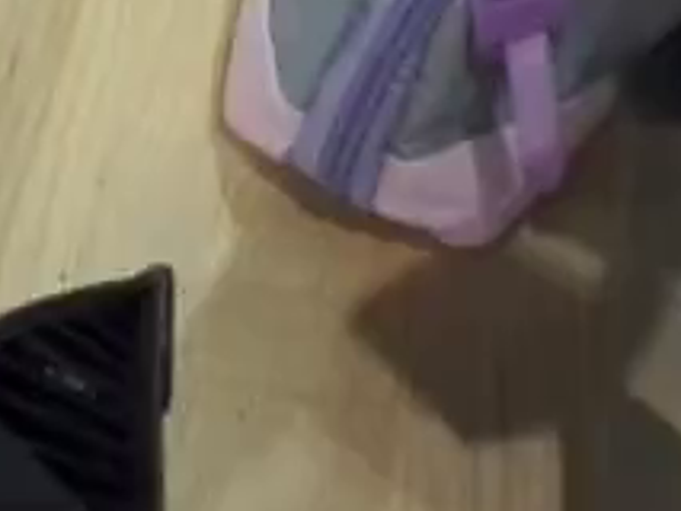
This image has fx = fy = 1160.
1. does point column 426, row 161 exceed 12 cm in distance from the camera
yes
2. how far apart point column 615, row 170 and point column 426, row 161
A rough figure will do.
6 cm
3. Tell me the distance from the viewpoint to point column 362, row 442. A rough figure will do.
25 cm
